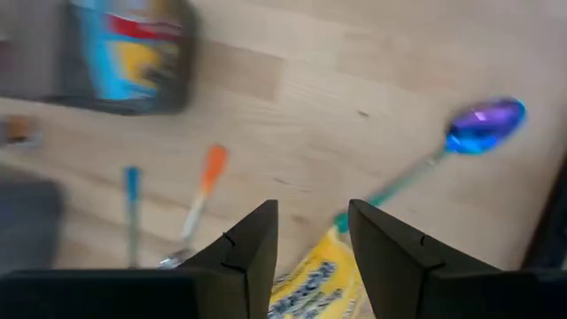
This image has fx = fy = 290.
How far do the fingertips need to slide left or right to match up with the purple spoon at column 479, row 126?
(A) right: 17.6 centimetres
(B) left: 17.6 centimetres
(A) right: 17.6 centimetres
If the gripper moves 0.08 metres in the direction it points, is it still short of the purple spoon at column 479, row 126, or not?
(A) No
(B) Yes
(B) Yes
